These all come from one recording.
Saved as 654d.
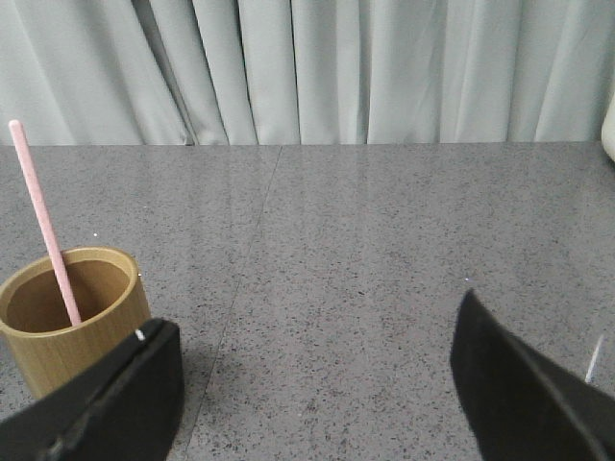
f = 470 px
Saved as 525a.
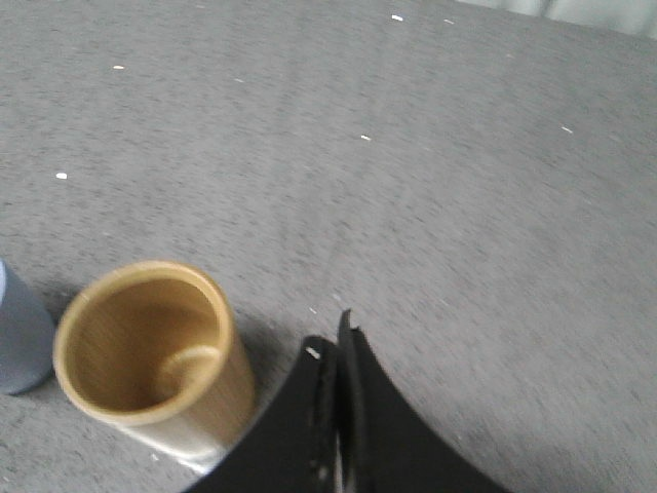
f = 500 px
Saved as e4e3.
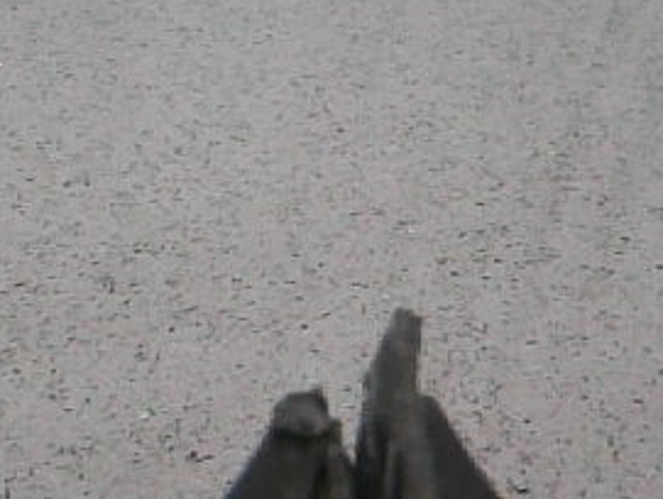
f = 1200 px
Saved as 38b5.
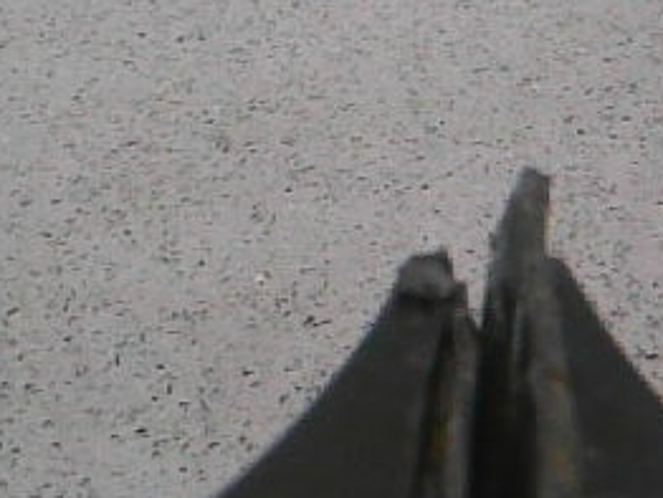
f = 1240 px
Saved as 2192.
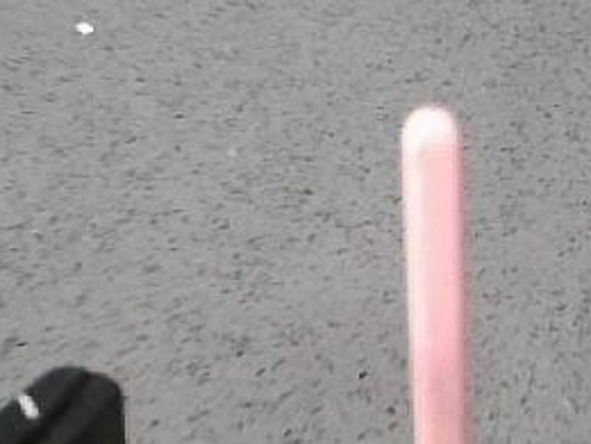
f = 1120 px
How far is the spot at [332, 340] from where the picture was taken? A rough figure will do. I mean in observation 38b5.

It's about 337 mm away.

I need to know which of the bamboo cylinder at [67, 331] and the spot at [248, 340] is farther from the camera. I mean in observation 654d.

The spot at [248, 340], I'd say.

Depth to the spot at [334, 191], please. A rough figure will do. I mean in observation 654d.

Maybe 634 mm.

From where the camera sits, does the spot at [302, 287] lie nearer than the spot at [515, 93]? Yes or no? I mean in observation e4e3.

yes

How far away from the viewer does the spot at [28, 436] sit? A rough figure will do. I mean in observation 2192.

Approximately 101 mm.

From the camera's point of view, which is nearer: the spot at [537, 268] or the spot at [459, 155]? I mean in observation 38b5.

The spot at [537, 268], I think.

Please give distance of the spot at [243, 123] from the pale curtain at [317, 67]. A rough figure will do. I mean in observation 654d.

Approximately 148 mm.

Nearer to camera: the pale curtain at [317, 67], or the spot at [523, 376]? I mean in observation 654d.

The spot at [523, 376] is in front.

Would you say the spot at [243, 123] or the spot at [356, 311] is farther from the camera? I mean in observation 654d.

The farther one is the spot at [243, 123].

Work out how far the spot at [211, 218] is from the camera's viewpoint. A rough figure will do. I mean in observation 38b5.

Estimated at 374 mm.

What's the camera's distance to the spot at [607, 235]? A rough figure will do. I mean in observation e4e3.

That's 422 mm.

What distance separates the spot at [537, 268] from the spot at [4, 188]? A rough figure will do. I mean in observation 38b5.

Just about 300 mm.

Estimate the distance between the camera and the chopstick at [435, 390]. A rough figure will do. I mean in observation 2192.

The chopstick at [435, 390] sits about 157 mm away.

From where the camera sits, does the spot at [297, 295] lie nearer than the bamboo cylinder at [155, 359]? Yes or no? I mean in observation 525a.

no

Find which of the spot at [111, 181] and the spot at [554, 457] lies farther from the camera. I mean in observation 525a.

That's the spot at [111, 181].

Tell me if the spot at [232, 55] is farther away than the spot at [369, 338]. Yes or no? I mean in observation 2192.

yes

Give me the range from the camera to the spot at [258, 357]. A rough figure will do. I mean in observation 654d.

Estimated at 399 mm.

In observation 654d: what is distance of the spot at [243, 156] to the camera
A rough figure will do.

Estimated at 741 mm.

